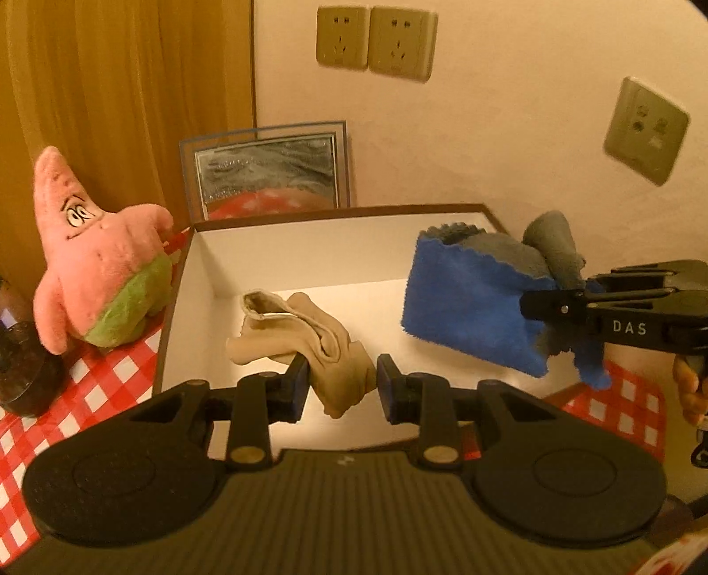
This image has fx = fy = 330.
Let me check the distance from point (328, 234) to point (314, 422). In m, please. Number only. 0.198
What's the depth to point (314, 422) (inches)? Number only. 11.0
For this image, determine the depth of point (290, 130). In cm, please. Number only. 39.3
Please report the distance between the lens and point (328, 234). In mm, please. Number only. 364
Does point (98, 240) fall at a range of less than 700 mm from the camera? Yes.
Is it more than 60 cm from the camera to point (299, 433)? No.
